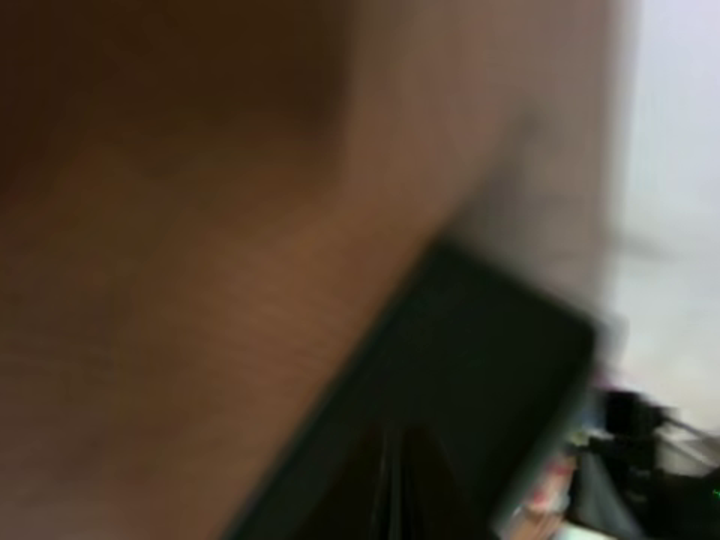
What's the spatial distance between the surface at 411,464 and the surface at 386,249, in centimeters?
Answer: About 12.5 centimeters.
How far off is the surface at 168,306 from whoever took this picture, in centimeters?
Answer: About 12.5 centimeters.
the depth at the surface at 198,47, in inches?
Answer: About 3.9 inches.
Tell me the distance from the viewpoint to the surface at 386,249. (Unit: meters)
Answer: About 0.191 meters.
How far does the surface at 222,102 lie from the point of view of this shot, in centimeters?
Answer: About 10.8 centimeters.
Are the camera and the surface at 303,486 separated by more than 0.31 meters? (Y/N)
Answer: N.
